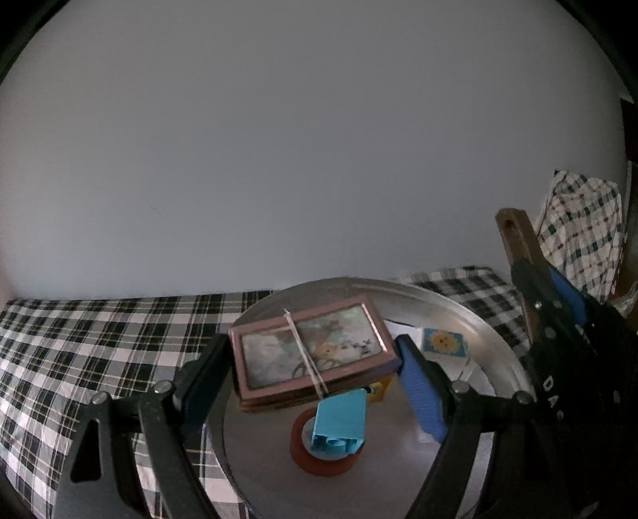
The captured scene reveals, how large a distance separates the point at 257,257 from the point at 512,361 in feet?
1.051

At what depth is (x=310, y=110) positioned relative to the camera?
0.788 ft

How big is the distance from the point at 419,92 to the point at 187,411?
15.24 inches

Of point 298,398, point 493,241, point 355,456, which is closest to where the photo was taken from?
point 298,398

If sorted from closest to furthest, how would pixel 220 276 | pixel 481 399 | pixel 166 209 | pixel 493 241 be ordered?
pixel 481 399 < pixel 166 209 < pixel 220 276 < pixel 493 241

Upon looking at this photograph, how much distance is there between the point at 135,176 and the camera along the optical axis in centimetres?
22.9

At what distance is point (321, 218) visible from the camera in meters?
0.315

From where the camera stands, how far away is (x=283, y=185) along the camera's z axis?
11.11 inches

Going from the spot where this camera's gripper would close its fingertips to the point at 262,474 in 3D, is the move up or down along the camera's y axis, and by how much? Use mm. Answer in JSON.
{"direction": "down", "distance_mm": 112}

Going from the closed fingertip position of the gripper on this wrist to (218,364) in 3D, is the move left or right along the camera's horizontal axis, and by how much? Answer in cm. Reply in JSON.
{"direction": "left", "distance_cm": 3.9}

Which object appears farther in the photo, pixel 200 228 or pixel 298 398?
pixel 200 228

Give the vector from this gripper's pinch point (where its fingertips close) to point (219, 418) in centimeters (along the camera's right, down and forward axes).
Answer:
(-7.1, 7.7, 2.3)

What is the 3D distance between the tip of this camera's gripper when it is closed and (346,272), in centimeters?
24.4

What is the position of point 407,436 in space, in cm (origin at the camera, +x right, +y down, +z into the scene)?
(7.8, 13.6, 15.7)

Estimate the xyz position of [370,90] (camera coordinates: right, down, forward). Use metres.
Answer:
(0.071, -0.224, 0.235)

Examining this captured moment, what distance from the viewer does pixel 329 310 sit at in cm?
11.3

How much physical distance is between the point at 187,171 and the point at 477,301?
46.9 centimetres

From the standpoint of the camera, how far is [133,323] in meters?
0.257

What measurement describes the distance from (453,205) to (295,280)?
286 mm

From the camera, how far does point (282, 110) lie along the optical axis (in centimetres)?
23.5

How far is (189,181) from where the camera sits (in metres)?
0.253

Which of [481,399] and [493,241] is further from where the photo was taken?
[493,241]

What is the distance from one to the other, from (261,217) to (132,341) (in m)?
0.228

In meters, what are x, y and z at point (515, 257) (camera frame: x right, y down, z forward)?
(0.131, -0.010, 0.118)

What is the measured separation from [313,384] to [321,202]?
25.3 centimetres

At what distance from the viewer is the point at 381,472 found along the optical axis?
134 mm

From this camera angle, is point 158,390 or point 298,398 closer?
point 158,390
